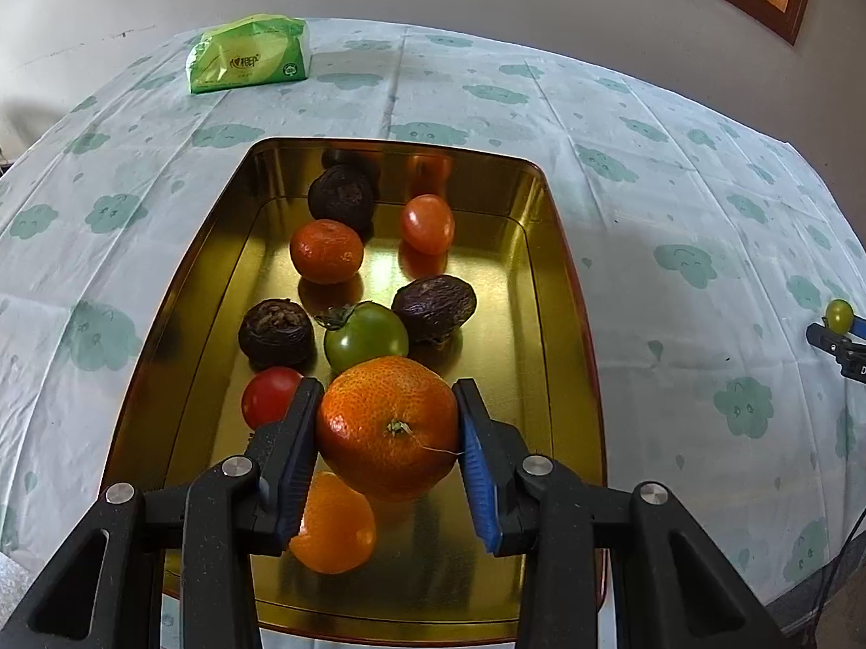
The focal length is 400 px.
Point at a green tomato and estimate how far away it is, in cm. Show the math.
Position in the image: (370, 333)
Edges: (323, 345), (402, 323)
Span in pixels = sqrt((402 - 323)^2 + (345 - 323)^2) = 82 px
True span ≈ 3.5 cm
Depth = focal length * true span / span in pixels = 400 * 3.5 / 82 = 17.1 cm
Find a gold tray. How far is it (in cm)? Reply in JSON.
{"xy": [429, 585], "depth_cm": 13.0}
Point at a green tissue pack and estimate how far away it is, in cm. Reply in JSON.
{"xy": [261, 47], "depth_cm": 35.5}
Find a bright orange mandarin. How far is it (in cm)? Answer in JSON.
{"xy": [389, 425], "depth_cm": 9.1}
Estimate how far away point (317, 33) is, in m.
0.504
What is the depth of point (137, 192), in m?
0.270
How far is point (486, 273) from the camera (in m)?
0.231
